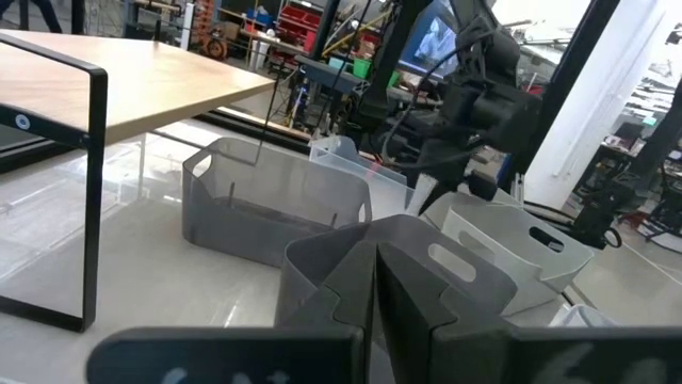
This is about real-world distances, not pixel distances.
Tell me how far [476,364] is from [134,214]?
0.351 m

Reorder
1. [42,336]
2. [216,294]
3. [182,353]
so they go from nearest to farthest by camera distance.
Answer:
[182,353] → [42,336] → [216,294]

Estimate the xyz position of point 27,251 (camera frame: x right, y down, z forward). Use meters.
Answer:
(-0.236, 0.041, 0.254)

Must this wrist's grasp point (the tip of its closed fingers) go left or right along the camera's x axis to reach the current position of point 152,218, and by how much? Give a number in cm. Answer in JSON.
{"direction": "left", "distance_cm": 19.1}

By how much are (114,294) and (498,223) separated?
0.512 meters

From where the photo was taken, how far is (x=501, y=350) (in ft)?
0.126

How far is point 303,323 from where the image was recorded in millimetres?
58

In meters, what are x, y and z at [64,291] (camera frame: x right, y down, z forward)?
(-0.194, 0.067, 0.236)

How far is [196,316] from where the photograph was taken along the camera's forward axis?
25.2 cm

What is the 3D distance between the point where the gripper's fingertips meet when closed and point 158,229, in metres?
0.275

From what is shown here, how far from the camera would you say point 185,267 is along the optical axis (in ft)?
0.943

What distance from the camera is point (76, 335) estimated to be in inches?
8.48

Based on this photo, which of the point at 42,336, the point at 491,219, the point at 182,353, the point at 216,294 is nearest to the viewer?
the point at 182,353

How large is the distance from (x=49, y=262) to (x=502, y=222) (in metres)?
0.561

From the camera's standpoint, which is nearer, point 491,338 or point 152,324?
point 491,338

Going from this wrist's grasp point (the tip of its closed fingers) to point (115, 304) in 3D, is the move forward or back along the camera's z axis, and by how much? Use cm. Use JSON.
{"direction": "forward", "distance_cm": 13.1}

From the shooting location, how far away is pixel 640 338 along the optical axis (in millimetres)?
34

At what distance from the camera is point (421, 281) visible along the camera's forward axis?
76 millimetres

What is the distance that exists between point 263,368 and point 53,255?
0.308 m

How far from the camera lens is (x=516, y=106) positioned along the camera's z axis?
1.321 ft

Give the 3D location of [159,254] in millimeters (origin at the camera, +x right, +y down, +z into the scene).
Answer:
(-157, 50, 291)

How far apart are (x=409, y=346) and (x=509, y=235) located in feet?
1.767

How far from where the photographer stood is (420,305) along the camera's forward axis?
0.216 feet

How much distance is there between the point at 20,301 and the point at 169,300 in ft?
0.288

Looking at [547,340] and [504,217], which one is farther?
[504,217]

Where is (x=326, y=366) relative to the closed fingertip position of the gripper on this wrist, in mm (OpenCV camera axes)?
(-12, -2, -75)
